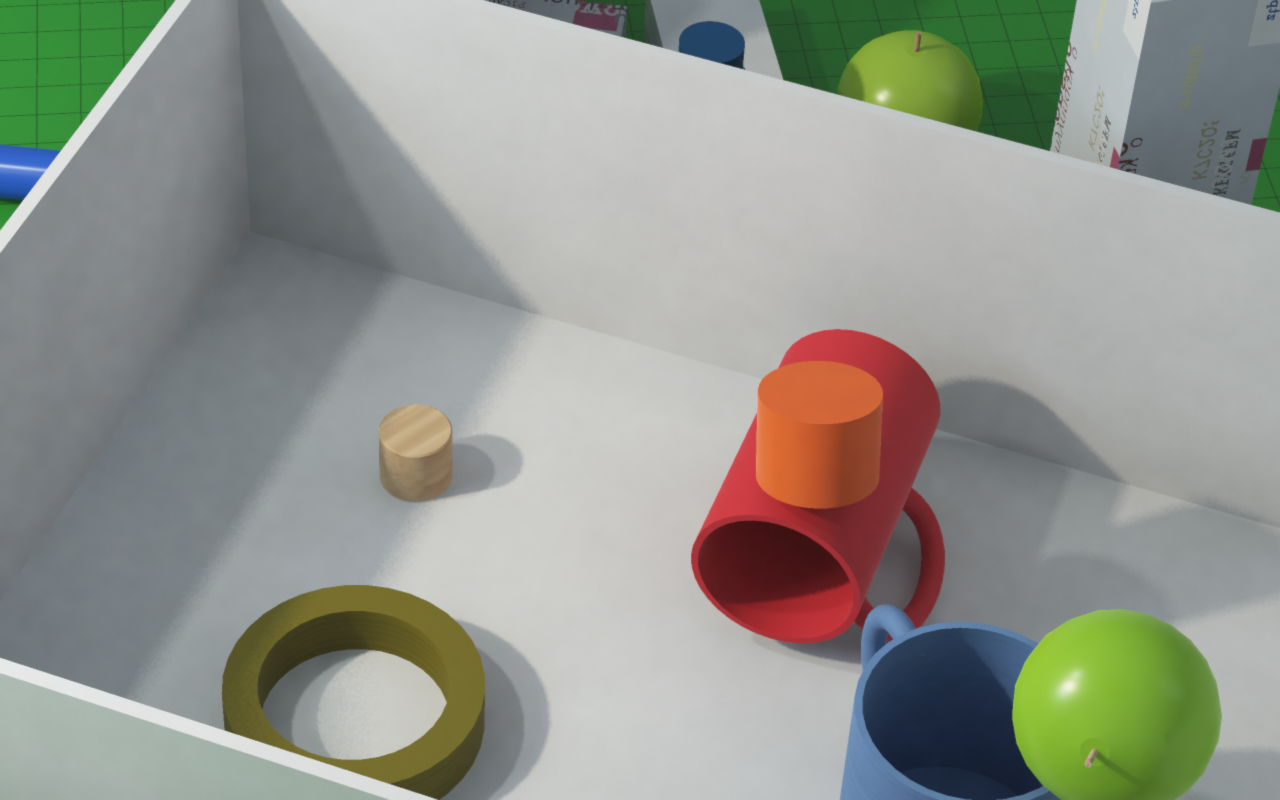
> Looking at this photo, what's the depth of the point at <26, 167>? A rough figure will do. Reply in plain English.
It's 1.5 m away.
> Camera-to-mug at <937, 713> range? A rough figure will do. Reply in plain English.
Depth: 1.3 m.
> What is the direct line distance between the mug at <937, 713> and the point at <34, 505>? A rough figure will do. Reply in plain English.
Around 0.4 m, point to point.
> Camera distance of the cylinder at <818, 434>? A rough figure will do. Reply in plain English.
Close to 1.2 m.
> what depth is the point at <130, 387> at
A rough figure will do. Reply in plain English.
1.4 m.
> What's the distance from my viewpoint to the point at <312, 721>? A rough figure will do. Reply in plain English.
Roughly 1.3 m from the viewpoint.
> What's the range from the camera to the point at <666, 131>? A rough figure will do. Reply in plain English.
1.4 m or so.
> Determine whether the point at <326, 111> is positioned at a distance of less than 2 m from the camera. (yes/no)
yes
